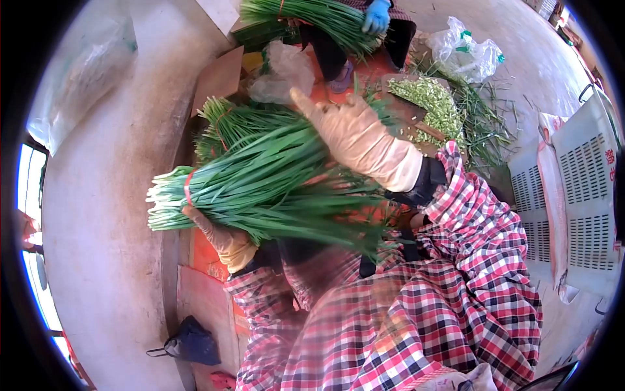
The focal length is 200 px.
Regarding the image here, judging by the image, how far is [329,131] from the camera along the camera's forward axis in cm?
24.0

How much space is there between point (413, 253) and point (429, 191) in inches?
8.19

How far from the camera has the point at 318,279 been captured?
1.453 feet

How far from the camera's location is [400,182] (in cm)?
23.4

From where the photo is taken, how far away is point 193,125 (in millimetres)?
993

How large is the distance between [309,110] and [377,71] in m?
0.907

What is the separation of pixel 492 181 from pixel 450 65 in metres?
0.675

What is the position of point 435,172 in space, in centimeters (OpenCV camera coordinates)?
(13.8, -2.9, 22.3)

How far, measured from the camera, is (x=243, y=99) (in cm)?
93.0

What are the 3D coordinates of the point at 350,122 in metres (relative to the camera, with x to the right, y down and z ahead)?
(0.030, -0.089, 0.230)

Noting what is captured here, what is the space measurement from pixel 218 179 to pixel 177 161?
3.396 feet

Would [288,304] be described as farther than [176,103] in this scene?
No

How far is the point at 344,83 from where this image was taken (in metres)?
0.888

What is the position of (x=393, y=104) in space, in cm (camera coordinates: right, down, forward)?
(26.9, -36.0, 70.5)

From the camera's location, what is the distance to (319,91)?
0.931 meters

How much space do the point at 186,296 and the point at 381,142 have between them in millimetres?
1301

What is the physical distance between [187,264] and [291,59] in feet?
4.163

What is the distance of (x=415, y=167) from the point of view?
0.734 ft

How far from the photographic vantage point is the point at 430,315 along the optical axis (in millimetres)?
172
